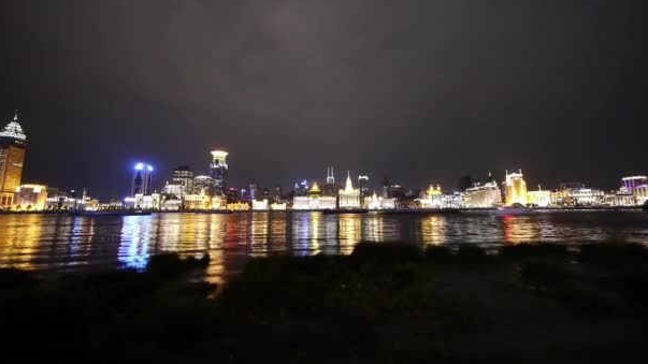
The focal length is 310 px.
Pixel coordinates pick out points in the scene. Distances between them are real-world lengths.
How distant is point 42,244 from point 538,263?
4342cm

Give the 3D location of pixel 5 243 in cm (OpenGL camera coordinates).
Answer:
(-3332, -646, -3236)

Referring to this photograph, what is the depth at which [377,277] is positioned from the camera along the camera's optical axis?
1396 centimetres

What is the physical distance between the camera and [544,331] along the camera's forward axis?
8.89m

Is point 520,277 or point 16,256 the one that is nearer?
point 520,277

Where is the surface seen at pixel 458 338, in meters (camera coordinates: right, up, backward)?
(3.58, -4.20, -8.28)

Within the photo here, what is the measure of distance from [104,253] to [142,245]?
5935 mm

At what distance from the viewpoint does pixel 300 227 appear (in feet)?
218

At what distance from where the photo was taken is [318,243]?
3341cm

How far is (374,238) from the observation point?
38.7m

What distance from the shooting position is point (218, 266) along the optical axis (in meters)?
19.2

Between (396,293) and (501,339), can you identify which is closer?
(501,339)

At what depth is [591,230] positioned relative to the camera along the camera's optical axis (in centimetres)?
4625

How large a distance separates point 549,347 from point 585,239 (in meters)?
32.8

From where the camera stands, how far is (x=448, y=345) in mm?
7829

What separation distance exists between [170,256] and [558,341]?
774 inches

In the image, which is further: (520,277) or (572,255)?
(572,255)

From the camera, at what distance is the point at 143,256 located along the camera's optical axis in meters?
24.2

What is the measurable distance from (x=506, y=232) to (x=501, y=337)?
1728 inches

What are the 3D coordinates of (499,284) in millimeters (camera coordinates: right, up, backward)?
(8013, -4694, -14208)

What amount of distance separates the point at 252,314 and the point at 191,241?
29.3 m

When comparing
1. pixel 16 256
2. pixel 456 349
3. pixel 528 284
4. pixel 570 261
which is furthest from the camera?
pixel 16 256

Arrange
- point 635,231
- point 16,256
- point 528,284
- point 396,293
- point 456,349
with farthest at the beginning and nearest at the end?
point 635,231 → point 16,256 → point 528,284 → point 396,293 → point 456,349
